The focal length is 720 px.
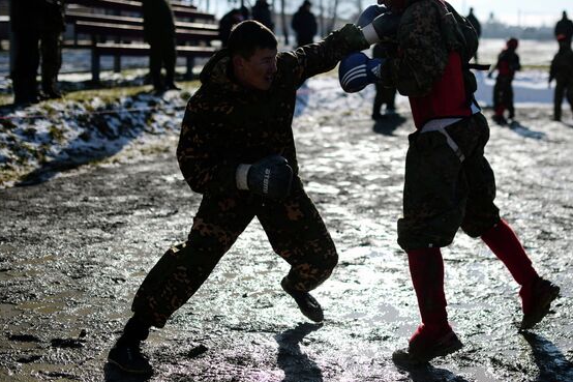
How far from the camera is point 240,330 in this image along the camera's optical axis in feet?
12.0

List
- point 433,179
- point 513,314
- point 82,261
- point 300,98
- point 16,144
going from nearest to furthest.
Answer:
point 433,179, point 513,314, point 82,261, point 16,144, point 300,98

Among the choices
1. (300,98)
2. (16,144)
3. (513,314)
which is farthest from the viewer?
(300,98)

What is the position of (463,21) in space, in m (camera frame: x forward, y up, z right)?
(3.38, 0.81, 0.85)

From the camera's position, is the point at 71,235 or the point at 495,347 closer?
the point at 495,347

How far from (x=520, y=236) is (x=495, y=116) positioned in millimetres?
8718

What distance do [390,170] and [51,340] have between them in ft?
18.7

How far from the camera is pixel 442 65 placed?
3.13m

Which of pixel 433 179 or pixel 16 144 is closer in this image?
pixel 433 179

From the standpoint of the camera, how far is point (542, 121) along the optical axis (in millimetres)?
14230

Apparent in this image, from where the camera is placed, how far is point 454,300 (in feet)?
13.6

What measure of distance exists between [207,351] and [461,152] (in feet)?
4.92

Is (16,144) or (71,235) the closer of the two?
(71,235)

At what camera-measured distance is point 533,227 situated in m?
5.92

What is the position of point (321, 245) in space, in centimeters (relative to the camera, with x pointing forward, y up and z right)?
(352, -27, 17)

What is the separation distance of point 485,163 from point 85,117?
7.16m

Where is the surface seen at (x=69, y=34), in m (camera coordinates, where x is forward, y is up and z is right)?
(41.80, 8.99, -12.44)

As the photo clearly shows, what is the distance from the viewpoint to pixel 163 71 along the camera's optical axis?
662 inches

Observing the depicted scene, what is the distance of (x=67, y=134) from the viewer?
9.09 meters

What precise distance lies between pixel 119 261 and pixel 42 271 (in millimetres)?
483

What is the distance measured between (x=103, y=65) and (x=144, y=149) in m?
11.7

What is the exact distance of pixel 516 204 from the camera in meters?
6.80

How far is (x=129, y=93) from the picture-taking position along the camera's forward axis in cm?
1136
